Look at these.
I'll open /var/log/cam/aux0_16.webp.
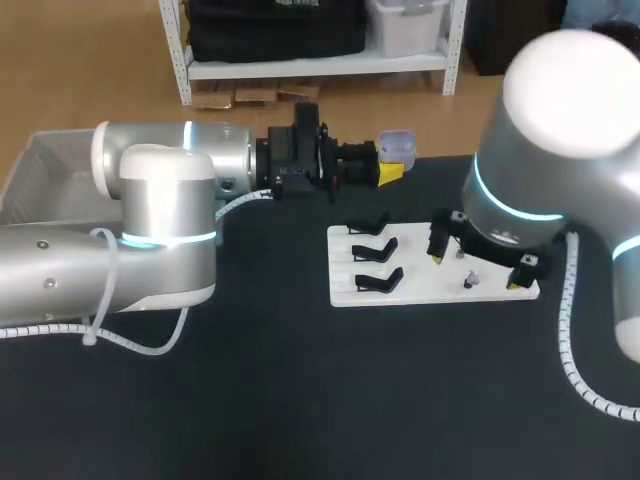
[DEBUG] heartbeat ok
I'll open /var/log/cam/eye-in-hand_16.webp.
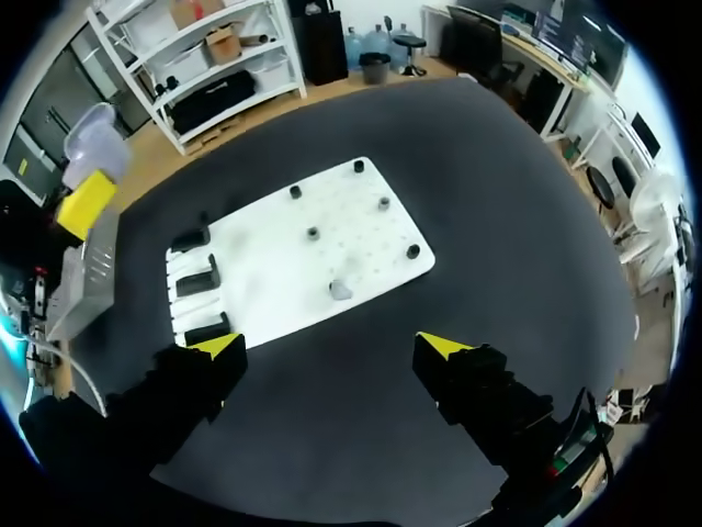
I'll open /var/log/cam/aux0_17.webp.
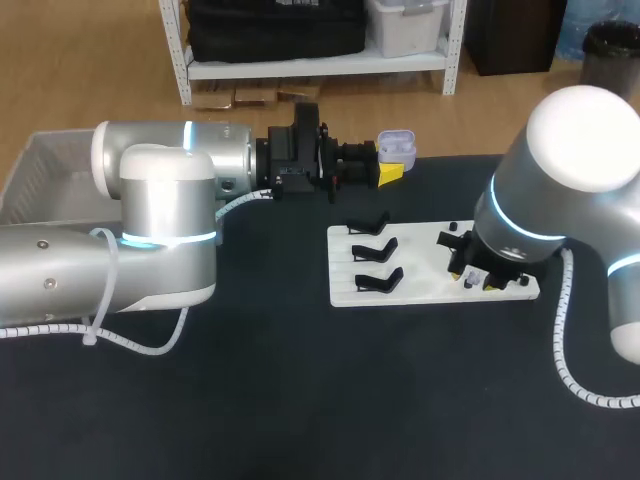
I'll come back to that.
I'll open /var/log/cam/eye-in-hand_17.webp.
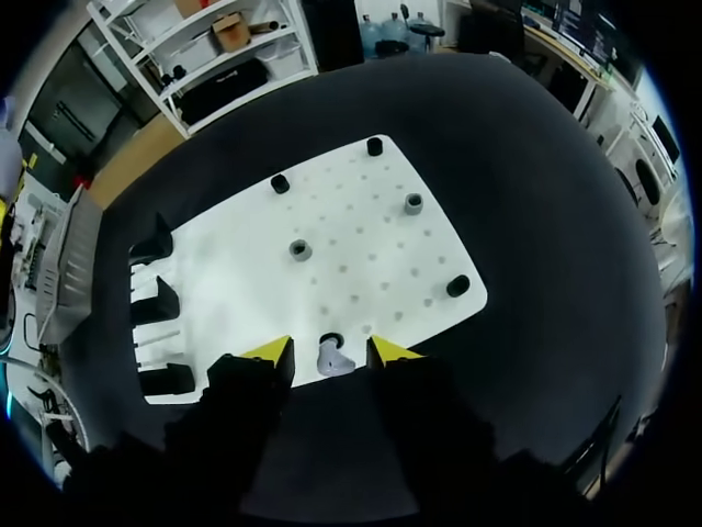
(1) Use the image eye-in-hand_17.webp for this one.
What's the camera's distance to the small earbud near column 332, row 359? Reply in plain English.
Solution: Maybe 97 mm.
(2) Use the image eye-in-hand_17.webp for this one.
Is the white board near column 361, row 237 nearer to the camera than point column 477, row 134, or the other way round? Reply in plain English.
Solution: That's the white board near column 361, row 237.
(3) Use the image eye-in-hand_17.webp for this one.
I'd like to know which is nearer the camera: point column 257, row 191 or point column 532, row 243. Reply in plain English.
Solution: The closer one is point column 532, row 243.
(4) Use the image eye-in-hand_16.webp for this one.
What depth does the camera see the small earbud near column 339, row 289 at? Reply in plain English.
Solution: The depth is 182 mm.
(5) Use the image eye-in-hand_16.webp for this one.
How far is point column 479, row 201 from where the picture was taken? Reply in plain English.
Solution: Point column 479, row 201 sits about 238 mm away.
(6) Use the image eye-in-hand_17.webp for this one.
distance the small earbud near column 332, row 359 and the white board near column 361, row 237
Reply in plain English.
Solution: Close to 81 mm.
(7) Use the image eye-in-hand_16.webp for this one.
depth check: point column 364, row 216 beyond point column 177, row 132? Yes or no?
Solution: No
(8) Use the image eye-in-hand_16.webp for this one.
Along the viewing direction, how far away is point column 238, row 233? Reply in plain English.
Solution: Maybe 252 mm.
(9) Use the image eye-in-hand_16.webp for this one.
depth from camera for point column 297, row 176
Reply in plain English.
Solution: 282 mm.
